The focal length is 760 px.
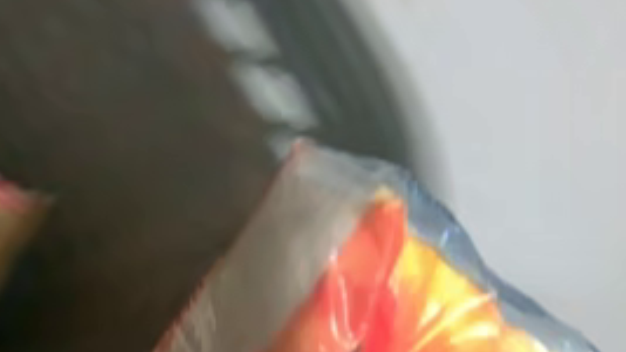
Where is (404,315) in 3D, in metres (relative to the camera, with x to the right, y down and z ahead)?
(0.011, 0.018, 0.098)

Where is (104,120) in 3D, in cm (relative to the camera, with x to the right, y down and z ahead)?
(-11.2, -2.9, 39.7)

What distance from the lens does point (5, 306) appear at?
390 millimetres

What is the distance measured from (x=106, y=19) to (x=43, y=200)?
0.110 meters

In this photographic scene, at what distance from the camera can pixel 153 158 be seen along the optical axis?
15.29 inches

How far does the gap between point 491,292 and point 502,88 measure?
515 millimetres

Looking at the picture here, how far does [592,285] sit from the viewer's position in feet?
2.013

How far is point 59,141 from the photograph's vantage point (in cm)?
41.4

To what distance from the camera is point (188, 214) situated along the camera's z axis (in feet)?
1.252

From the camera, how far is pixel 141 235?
0.396m

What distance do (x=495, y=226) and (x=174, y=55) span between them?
1.178 feet

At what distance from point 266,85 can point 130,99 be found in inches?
3.23

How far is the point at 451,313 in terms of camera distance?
3.88 inches

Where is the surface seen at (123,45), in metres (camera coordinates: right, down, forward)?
(-0.096, -0.065, 0.376)

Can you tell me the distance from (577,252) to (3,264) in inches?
16.91

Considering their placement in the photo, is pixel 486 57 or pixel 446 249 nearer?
pixel 446 249

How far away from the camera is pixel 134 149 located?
0.393m

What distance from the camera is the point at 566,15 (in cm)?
55.8

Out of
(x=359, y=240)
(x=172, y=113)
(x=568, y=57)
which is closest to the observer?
(x=359, y=240)

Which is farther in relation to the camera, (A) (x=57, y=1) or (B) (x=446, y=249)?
(A) (x=57, y=1)

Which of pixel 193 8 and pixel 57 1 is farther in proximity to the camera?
pixel 57 1

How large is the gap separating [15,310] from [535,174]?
39.9cm

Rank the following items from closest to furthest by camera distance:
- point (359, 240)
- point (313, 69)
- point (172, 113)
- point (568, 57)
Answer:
point (359, 240)
point (313, 69)
point (172, 113)
point (568, 57)
